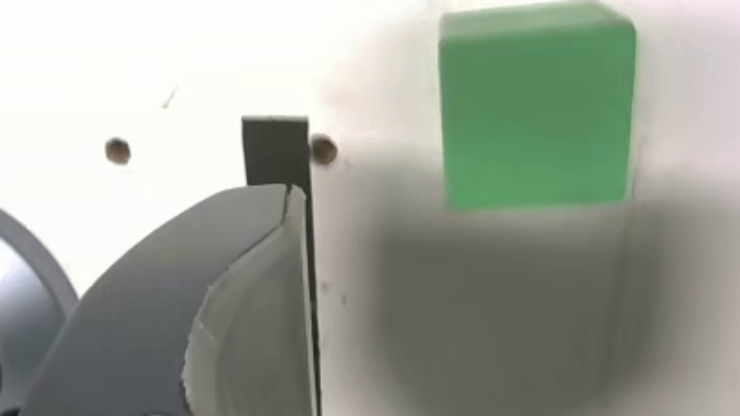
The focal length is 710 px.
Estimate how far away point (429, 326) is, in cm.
22.6
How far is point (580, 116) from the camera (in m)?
0.150
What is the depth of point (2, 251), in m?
0.229
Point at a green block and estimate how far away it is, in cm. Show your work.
Pixel: (535, 76)
Opposite edges: (442, 108), (631, 100)
Size in pixels = sqrt((631 - 442)**2 + (108 - 100)**2) = 189 px
Physical size ~ 3.9 cm
Depth = focal length * physical size / size in pixels = 710 * 3.9 / 189 = 14.7 cm
